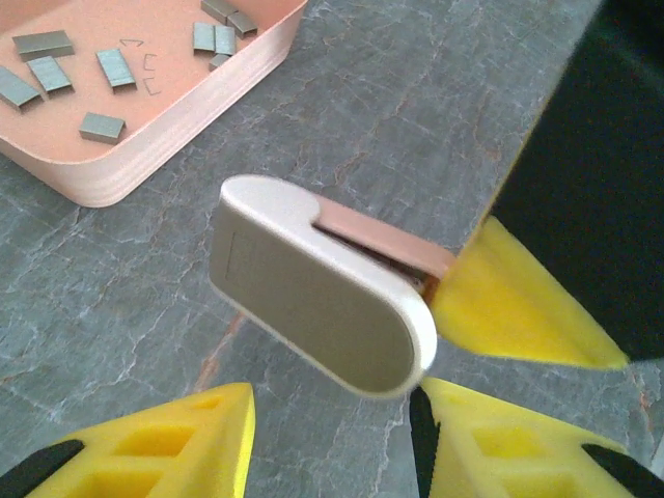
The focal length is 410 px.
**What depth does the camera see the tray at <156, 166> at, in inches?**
Approx. 7.9 in

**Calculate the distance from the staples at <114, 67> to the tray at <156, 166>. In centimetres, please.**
Approx. 7.0 cm

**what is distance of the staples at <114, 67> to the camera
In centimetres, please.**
Approx. 22.0 cm

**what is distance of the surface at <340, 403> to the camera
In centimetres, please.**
Approx. 17.9 cm

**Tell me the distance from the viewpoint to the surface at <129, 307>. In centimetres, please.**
Approx. 17.6 cm

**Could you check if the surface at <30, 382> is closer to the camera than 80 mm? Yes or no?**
No

